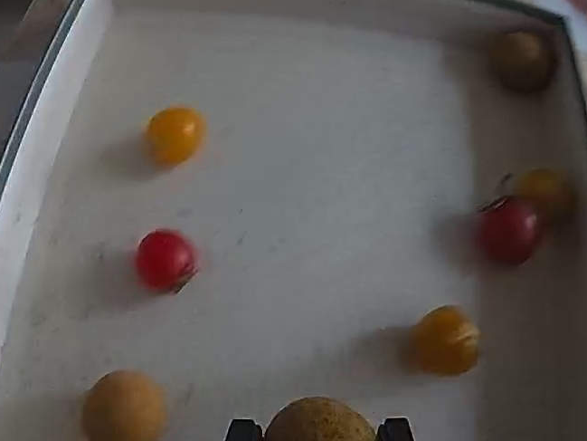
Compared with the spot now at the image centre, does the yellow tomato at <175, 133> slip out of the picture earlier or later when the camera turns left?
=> Later.
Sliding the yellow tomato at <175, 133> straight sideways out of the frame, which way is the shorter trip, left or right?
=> Left.
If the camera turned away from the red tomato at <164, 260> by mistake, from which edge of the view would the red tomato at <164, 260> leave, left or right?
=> Left.
